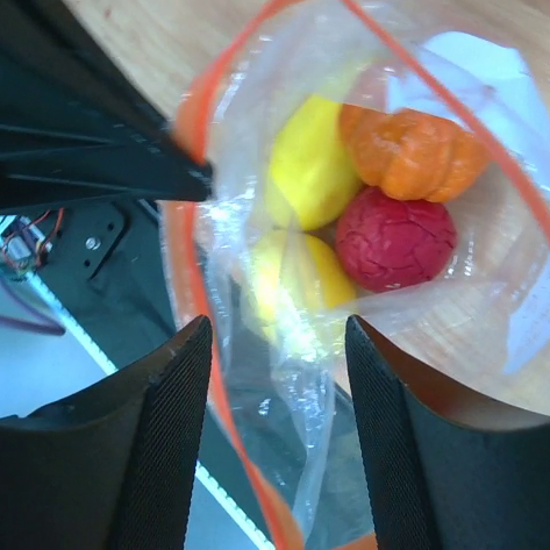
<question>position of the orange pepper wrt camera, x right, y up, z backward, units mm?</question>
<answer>(67, 60, -225)</answer>
